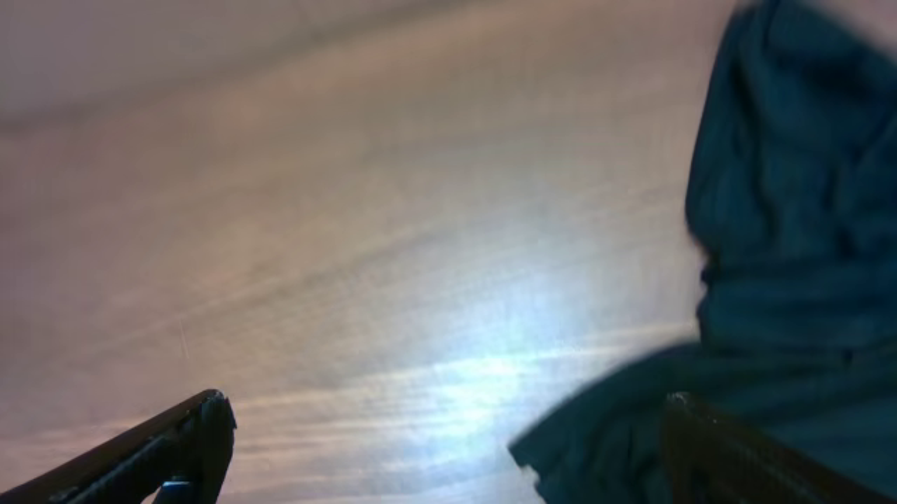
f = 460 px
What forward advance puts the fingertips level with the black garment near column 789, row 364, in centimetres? 18.7 cm or so.
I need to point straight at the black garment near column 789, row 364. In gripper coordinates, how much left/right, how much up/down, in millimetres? Go 244 mm right and 136 mm down.
